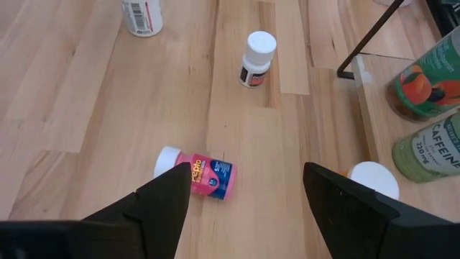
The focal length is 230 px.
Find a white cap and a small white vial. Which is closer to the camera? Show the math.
White cap: pixel (369, 173), depth ≈ 20.9 cm
Small white vial: pixel (261, 47), depth ≈ 25.4 cm
Comparison: 20.9 < 25.4
Answer: white cap
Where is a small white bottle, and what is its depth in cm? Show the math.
Position in the image: (141, 10)
Endpoints: (124, 18), (162, 18)
Span in the image = 162 − 124 = 38 px
Actual span ≈ 4.8 cm
Depth = focal length × actual span / span in the image = 230 × 4.8 / 38 = 29.1 cm
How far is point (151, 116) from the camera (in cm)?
27.9
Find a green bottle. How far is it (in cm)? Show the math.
Position in the image: (427, 150)
Endpoints: (423, 129), (444, 176)
Span in the image = √((444 − 423)² + (176 − 129)²) = 51 px
Actual span ≈ 4.3 cm
Depth = focal length × actual span / span in the image = 230 × 4.3 / 51 = 19.4 cm
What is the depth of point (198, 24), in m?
0.347
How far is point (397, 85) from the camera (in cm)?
25.7
